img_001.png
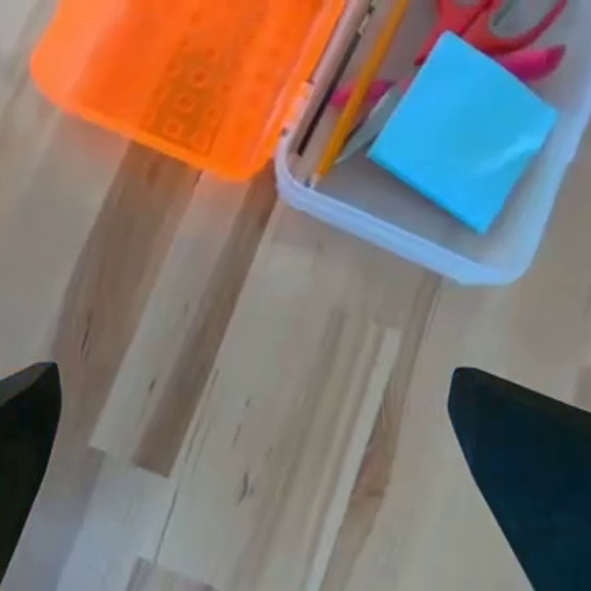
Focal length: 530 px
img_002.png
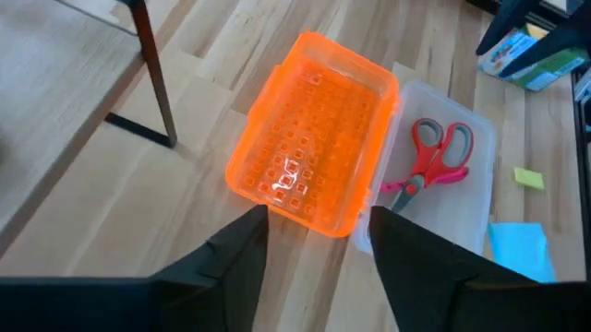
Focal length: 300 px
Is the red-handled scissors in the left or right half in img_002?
right

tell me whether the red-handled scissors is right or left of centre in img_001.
right

